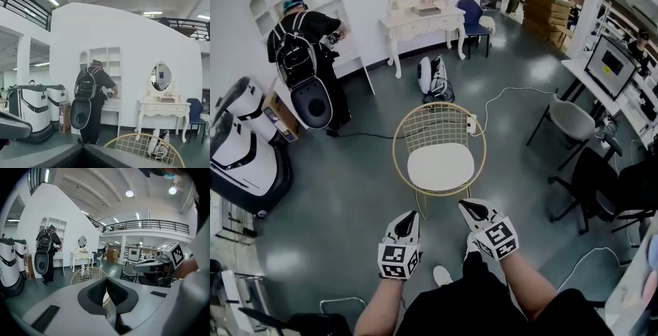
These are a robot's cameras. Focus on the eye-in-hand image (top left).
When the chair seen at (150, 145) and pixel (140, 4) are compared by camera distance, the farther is pixel (140, 4).
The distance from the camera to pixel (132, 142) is 1.7 m.
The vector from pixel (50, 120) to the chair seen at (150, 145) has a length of 2.0 m.
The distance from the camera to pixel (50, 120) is 2.0 m.
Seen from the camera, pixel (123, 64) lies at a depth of 2.3 m.
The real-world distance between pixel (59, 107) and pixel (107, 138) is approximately 1.2 m.
